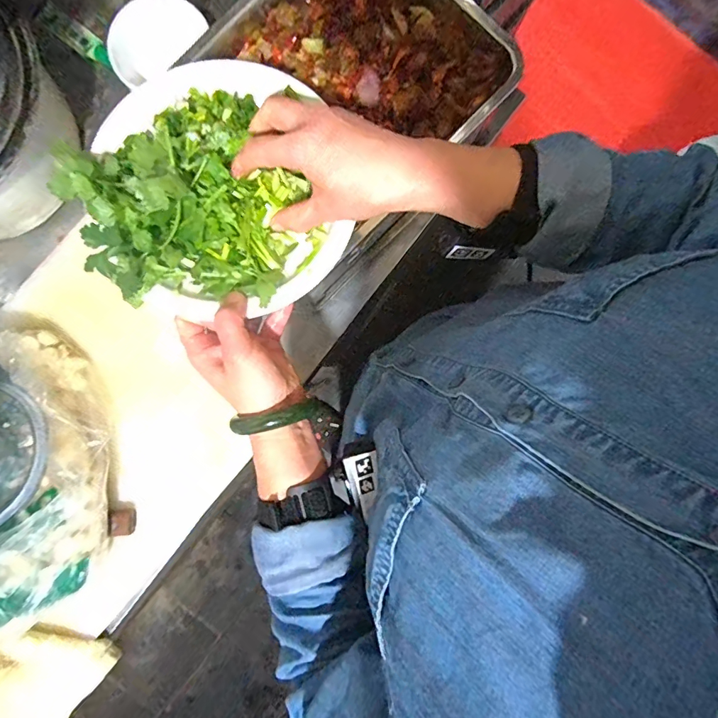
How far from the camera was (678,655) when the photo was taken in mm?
125

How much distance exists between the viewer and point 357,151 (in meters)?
0.303

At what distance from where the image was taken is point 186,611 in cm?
141.6

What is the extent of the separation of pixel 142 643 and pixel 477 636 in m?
1.622

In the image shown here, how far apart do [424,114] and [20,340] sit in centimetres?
57.1

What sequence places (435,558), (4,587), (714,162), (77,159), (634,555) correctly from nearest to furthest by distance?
(634,555) < (435,558) < (714,162) < (77,159) < (4,587)

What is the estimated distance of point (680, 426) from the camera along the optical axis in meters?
0.162

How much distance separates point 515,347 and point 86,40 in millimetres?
771

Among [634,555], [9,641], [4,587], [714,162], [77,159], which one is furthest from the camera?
[9,641]

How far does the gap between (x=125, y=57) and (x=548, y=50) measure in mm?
1803

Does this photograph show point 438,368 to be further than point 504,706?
Yes

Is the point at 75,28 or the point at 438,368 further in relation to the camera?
the point at 75,28

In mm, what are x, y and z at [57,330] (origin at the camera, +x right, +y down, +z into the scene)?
(-420, -39, 610)

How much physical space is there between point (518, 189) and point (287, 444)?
0.841 feet

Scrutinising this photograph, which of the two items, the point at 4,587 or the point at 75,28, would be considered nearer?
the point at 4,587

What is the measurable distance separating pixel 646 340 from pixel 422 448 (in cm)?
11.2

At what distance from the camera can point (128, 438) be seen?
742 mm

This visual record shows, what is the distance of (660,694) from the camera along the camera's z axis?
0.125 metres

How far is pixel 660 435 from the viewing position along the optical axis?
163 mm

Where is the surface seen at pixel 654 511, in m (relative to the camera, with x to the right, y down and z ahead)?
(0.097, 0.050, 0.143)

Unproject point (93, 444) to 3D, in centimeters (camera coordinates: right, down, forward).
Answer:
(-33.4, 10.7, 54.9)

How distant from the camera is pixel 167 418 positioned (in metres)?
0.790

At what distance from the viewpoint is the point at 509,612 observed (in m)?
0.159
